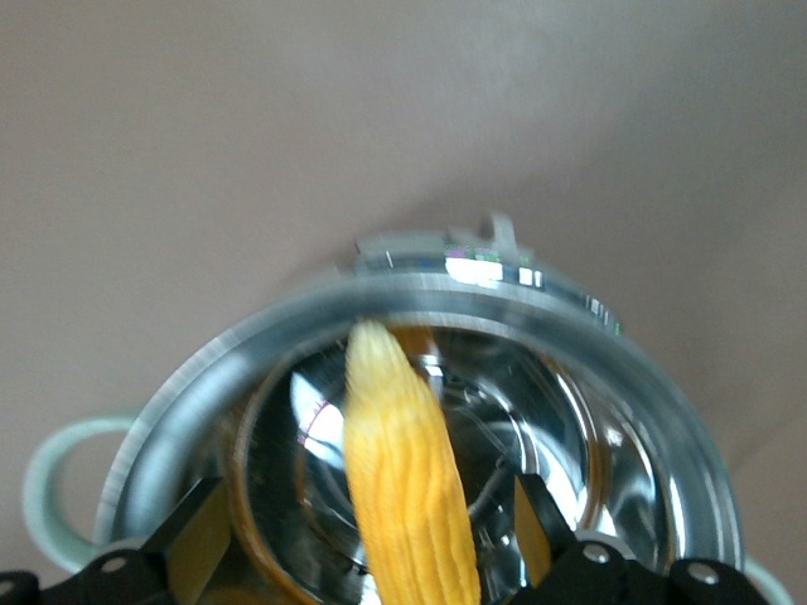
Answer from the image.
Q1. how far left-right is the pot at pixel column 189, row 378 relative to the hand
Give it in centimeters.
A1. From here, 5.8 centimeters left.

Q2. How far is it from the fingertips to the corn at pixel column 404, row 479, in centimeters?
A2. About 1.1 centimeters from the corn at pixel column 404, row 479.

